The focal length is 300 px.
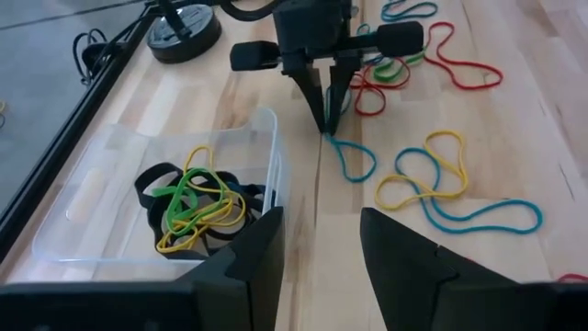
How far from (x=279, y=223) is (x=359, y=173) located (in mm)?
216

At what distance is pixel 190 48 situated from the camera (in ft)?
1.548

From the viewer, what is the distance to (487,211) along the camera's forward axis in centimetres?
24.7

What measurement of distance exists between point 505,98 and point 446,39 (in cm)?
11.6

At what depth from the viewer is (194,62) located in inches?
18.69

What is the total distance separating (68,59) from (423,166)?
3.197 m

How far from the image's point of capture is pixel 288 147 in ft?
1.098

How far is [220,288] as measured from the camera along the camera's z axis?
0.141ft

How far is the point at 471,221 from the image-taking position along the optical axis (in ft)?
0.807

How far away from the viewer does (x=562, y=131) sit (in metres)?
0.271

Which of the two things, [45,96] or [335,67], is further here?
[45,96]

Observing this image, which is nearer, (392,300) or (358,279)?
(392,300)

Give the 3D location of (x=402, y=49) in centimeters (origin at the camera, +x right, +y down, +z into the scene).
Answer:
(9.6, -10.8, 26.8)

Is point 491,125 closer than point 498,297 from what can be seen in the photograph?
No

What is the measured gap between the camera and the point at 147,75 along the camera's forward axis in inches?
19.12

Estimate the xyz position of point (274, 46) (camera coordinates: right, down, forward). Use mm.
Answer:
(-24, -130, 318)

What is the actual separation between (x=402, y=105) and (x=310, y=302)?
227 millimetres
